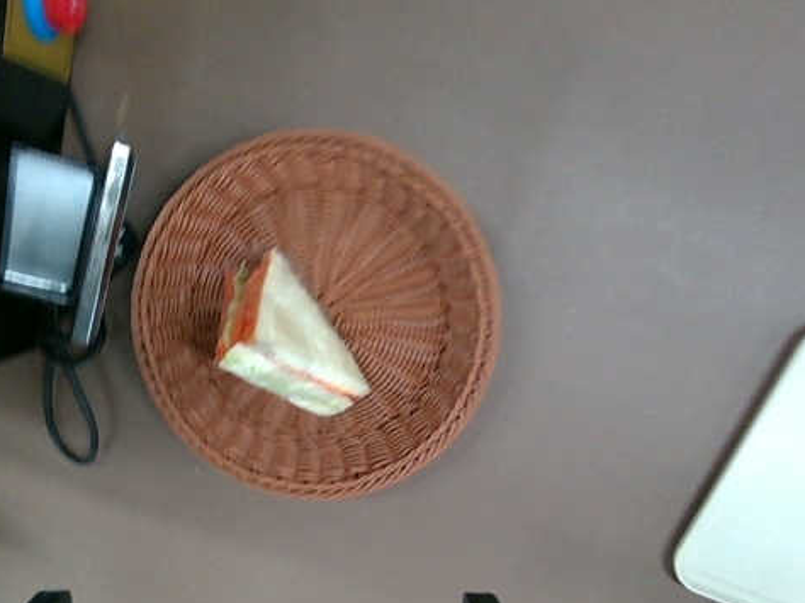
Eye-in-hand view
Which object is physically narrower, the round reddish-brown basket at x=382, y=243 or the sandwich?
sandwich
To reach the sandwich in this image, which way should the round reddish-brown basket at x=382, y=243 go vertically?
down
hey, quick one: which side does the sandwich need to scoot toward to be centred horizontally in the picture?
right
